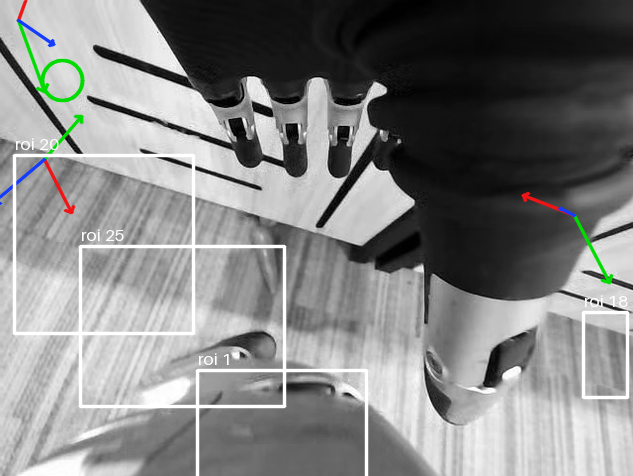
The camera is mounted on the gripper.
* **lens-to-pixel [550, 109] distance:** 4 cm
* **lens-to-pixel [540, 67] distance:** 3 cm
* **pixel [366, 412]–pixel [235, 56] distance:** 21 cm
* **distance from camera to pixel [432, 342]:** 8 cm
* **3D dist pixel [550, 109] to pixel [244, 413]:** 12 cm
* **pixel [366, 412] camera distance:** 20 cm
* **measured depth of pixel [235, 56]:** 6 cm
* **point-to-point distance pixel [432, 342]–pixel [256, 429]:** 6 cm
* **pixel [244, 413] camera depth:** 10 cm
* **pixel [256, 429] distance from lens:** 9 cm
